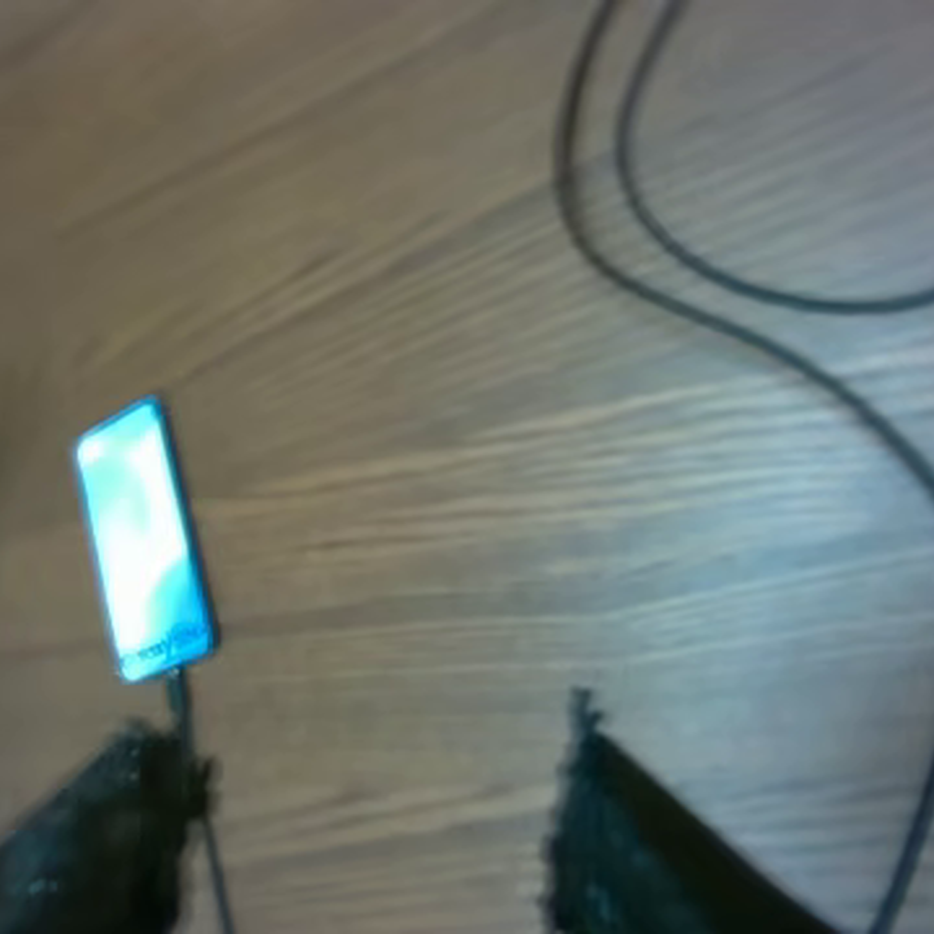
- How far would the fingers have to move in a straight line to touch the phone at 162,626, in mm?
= 417
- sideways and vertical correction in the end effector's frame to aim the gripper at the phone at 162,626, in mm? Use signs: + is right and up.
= [-129, -217]
